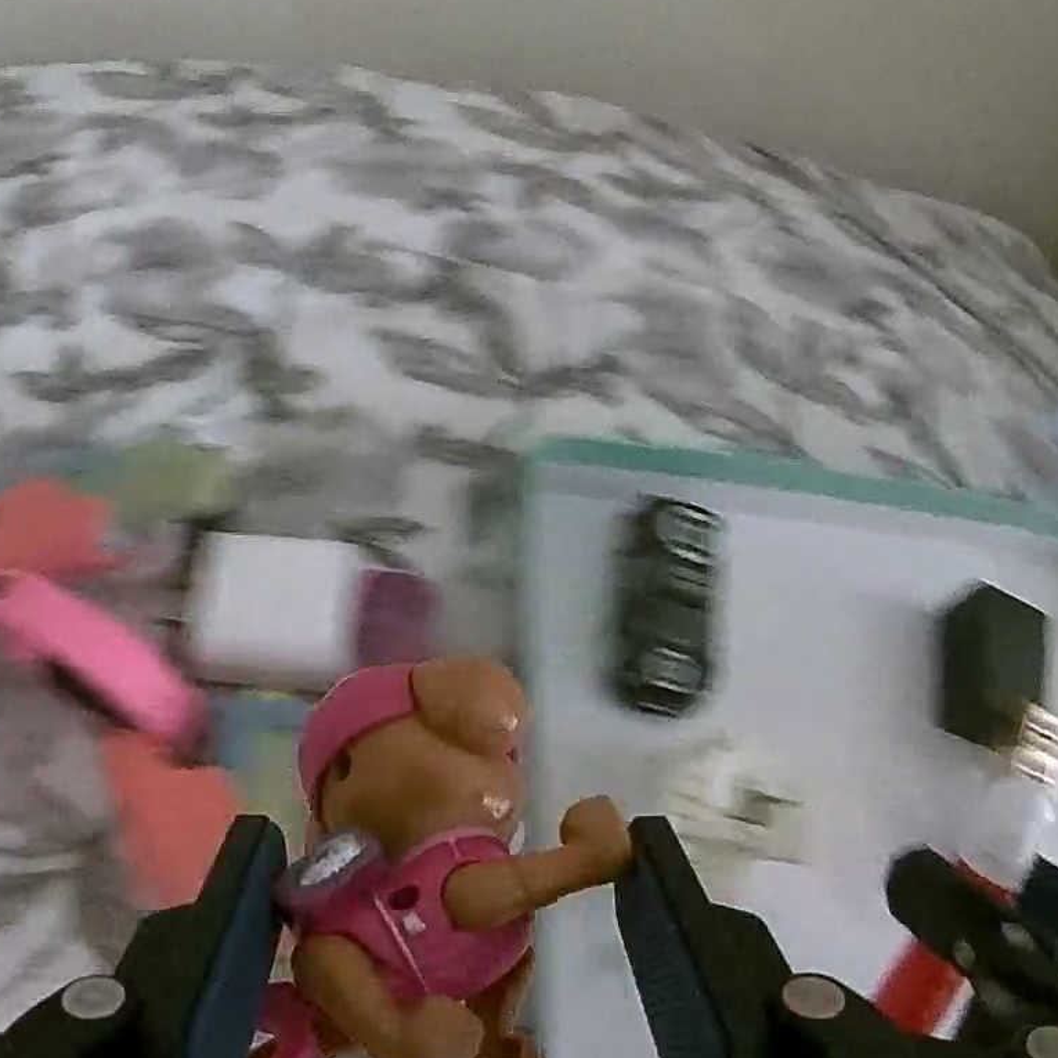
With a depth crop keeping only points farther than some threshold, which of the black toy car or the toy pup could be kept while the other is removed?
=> The black toy car
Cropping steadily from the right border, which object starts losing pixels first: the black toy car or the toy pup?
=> The black toy car
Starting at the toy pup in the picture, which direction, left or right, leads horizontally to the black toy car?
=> Right
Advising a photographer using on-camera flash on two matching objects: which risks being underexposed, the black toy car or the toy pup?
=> The black toy car
